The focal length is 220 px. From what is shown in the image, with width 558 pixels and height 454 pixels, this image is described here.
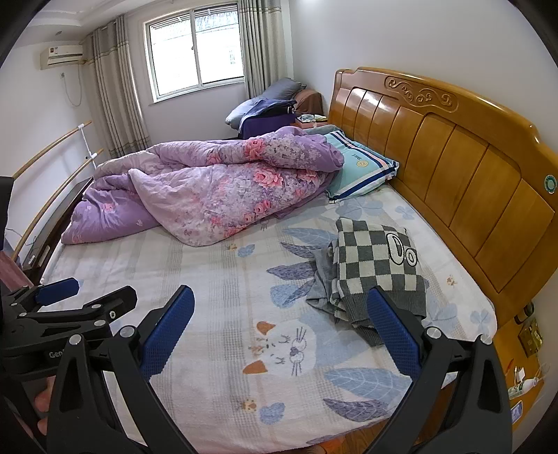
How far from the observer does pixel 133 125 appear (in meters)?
2.278

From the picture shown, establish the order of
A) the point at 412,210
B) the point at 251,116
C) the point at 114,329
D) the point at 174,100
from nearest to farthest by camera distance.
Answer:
the point at 114,329 → the point at 412,210 → the point at 251,116 → the point at 174,100

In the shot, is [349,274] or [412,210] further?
[412,210]

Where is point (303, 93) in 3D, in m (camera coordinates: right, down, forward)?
(0.263, -1.487, 2.021)

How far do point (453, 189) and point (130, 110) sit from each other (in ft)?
11.271

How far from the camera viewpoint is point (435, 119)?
639mm

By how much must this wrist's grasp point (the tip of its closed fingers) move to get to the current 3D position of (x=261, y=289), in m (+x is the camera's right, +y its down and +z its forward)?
(-0.059, 0.152, 0.531)

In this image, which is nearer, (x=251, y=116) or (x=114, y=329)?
(x=114, y=329)

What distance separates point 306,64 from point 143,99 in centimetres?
222.7

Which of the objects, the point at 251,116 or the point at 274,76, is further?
the point at 274,76

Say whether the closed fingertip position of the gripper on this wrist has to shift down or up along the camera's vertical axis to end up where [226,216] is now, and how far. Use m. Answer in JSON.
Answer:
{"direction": "up", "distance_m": 0.085}

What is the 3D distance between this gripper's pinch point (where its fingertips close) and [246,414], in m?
0.490

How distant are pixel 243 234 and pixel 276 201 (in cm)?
18.2

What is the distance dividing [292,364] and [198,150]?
1127 millimetres

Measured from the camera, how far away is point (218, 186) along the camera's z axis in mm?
877

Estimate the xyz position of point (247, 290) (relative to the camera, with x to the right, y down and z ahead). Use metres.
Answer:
(-0.100, 0.194, 0.662)

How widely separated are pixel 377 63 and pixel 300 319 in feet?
4.778

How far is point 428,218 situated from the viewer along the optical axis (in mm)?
783

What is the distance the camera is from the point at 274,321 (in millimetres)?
576

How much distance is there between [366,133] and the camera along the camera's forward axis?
3.666ft

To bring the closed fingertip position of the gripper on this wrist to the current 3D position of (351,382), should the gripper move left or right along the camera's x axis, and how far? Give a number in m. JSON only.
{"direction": "right", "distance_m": 0.180}

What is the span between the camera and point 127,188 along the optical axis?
3.342 feet

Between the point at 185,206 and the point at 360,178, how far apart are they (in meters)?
0.796

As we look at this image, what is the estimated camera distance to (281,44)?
2.134 m

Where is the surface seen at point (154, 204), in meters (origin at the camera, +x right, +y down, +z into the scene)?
(-0.559, -0.110, 0.851)

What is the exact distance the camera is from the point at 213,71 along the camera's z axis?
7.590 feet

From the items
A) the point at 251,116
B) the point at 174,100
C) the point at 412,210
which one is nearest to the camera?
the point at 412,210
